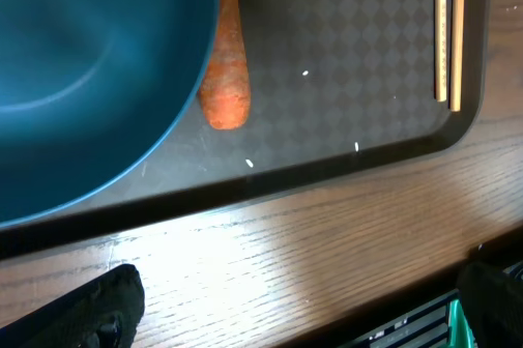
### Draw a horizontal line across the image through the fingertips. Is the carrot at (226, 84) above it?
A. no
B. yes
B

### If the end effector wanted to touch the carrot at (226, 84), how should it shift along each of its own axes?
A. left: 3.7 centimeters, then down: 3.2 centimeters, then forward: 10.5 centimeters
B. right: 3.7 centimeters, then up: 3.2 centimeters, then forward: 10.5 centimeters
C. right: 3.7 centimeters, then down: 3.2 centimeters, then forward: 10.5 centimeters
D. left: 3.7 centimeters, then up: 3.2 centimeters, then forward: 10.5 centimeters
D

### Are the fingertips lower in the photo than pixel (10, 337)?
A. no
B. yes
A

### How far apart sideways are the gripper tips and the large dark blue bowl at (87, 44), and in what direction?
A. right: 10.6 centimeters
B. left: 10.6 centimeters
B

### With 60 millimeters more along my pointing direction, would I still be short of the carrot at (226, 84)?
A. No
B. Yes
B

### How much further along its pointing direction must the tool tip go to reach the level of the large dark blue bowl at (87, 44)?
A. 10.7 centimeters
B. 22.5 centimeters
A

